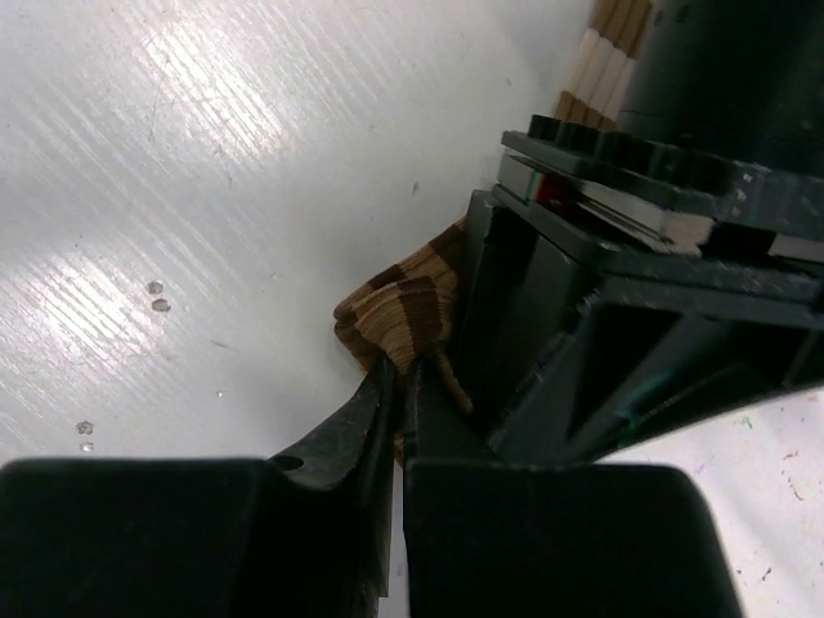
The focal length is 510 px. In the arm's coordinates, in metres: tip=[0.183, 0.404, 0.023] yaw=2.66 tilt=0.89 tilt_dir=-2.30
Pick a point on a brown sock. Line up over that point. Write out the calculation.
Brown sock: at (399, 314)
Going straight down, the gripper lands at: (393, 363)
Gap right in the image ≈ -0.004 m
Gap up in the image ≈ 0.016 m
Image right, in the arm's axes = (cos(yaw), sin(yaw)) = (cos(2.66), sin(2.66)) = (-0.886, 0.463)
Image up, in the arm's axes = (-sin(yaw), cos(yaw)) = (-0.463, -0.886)
Move = gap right · image right + gap up · image up = -0.004 · (-0.886, 0.463) + 0.016 · (-0.463, -0.886) = (-0.004, -0.016) m
Goal = tip + move = (0.183, 0.404) + (-0.004, -0.016) = (0.179, 0.388) m
Length of the move = √((-0.004)² + (-0.016)²) = 0.016 m
Lined up to begin with (within 0.02 m)? 0.016 < 0.02, so yes
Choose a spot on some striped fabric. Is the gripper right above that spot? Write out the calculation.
Striped fabric: at (590, 99)
Going straight down, the gripper lands at: (393, 363)
Gap right in the image ≈ 0.069 m
Gap up in the image ≈ 0.089 m
Image right, in the arm's axes = (cos(yaw), sin(yaw)) = (cos(2.66), sin(2.66)) = (-0.886, 0.463)
Image up, in the arm's axes = (-sin(yaw), cos(yaw)) = (-0.463, -0.886)
Move = gap right · image right + gap up · image up = 0.069 · (-0.886, 0.463) + 0.089 · (-0.463, -0.886) = (-0.102, -0.047) m
Goal = tip + move = (0.183, 0.404) + (-0.102, -0.047) = (0.081, 0.357) m
Length of the move = √((-0.102)² + (-0.047)²) = 0.112 m
Lined up (within 0.02 m)? 0.112 ≥ 0.02, so no
